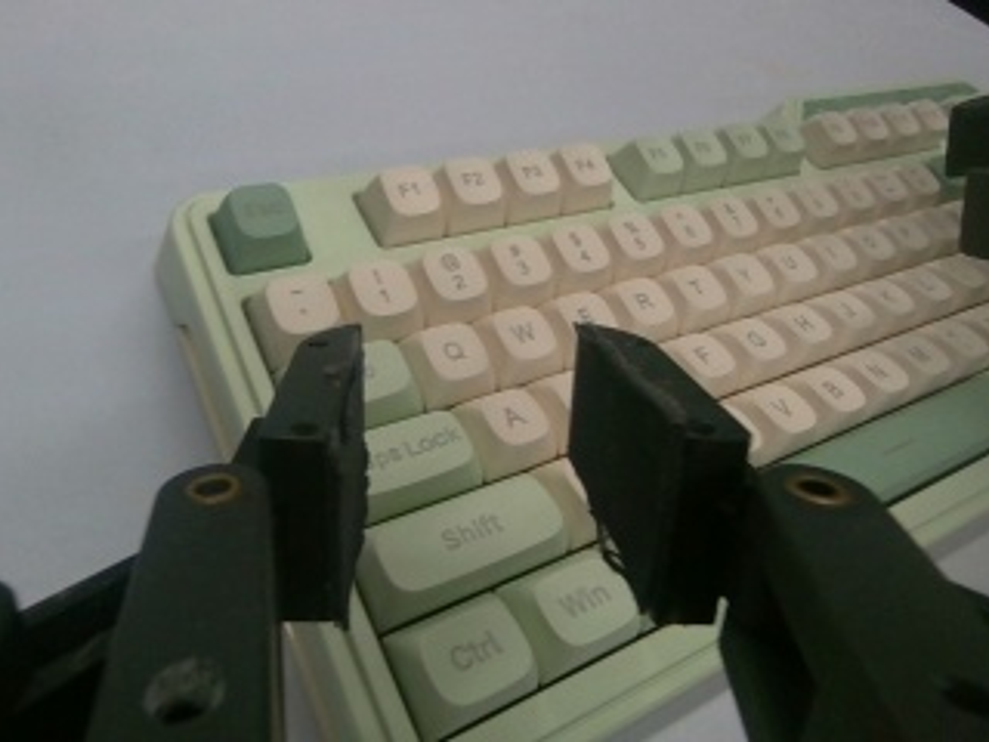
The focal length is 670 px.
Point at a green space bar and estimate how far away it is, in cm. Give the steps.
Location: (931, 437)
Opposite edges: (908, 407), (938, 475)
Span in the image = sqrt((938 - 908)^2 + (475 - 407)^2) = 74 px
Actual span: about 1.8 cm
Depth = focal length * actual span / span in the image = 670 * 1.8 / 74 = 16.3 cm
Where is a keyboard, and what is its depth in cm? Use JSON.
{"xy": [740, 239], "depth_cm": 19.0}
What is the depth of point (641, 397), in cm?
7.8
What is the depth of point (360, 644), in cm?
11.3
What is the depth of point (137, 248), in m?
0.191
